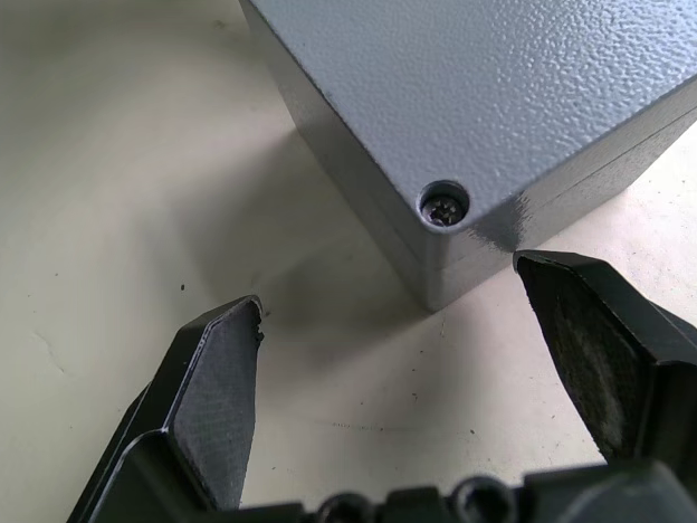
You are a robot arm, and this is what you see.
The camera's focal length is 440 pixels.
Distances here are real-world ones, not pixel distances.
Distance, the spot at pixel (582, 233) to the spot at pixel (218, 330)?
About 10.0 cm.
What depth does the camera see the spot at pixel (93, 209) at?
About 14.6 cm.
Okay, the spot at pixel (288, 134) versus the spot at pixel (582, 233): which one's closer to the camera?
The spot at pixel (582, 233).
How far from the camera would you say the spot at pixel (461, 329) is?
About 11.9 cm.
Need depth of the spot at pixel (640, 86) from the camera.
About 7.2 cm.
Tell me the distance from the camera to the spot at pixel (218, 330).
About 8.1 cm.
